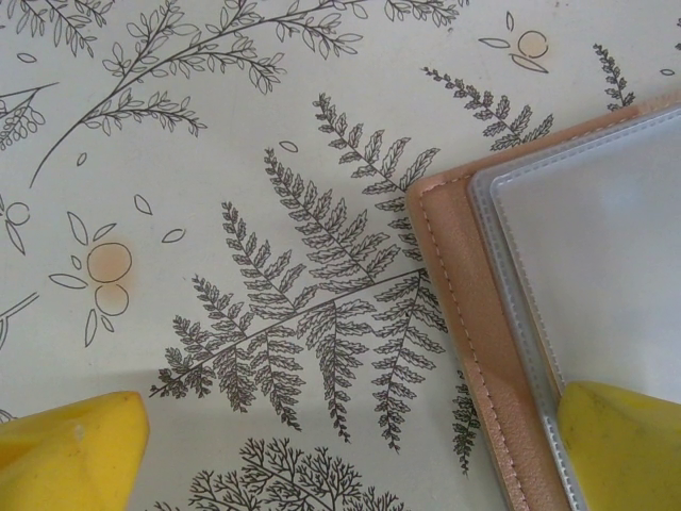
### Is the card holder near (493, 316) on the gripper's line, within 2 inches?
Yes.

### Tell me how far into the scene the card holder near (493, 316) sits, measured from the camera. A rough figure will do.
4 inches.

